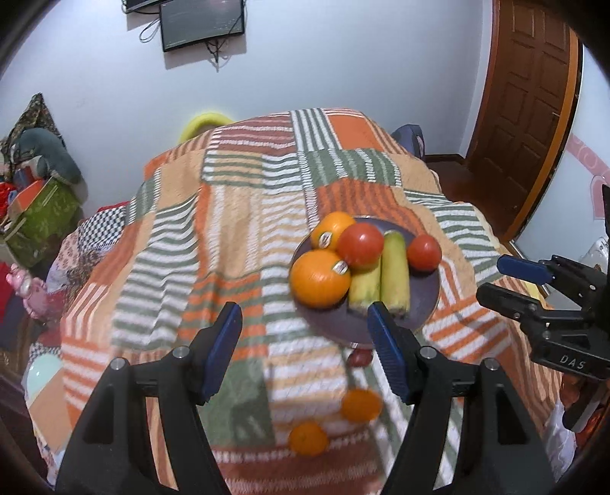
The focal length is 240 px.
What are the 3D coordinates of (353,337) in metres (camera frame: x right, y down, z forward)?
(0.051, 0.099, 0.234)

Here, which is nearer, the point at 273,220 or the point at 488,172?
the point at 273,220

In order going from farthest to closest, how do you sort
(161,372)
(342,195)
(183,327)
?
1. (342,195)
2. (183,327)
3. (161,372)

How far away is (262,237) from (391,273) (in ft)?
0.637

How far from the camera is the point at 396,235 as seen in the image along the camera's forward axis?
0.954 ft

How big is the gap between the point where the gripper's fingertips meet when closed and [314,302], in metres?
0.118

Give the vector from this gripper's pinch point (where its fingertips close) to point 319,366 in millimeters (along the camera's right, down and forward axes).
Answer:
(14, 90, 88)

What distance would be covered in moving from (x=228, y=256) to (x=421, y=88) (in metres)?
1.701

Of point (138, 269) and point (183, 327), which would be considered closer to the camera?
point (183, 327)

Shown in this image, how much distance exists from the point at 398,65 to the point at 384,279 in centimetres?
150.4

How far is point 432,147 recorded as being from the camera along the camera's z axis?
165.3cm

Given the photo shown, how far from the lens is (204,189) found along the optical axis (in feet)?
1.237

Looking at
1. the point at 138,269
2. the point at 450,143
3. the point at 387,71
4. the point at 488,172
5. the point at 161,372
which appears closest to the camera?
the point at 161,372

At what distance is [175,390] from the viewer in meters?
0.054

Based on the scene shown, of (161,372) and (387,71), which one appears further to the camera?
(387,71)

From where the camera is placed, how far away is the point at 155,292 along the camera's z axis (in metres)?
0.273

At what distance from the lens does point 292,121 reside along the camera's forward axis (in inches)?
21.99

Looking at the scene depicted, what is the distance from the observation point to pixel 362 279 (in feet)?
0.838

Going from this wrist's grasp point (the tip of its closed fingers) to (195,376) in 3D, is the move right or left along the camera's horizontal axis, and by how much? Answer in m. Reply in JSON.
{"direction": "left", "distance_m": 0.038}

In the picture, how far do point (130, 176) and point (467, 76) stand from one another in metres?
2.528

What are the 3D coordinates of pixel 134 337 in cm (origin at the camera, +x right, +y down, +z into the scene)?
(-21.5, 11.6, 21.9)

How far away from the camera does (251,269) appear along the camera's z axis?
306mm

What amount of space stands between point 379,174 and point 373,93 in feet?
3.687

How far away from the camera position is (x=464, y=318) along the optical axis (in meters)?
0.243

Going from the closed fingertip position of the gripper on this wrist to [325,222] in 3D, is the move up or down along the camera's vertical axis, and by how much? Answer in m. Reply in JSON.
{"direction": "up", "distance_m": 0.062}

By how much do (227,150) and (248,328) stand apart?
364 millimetres

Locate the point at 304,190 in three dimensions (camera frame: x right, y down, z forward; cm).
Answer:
(-0.4, -10.1, 42.6)
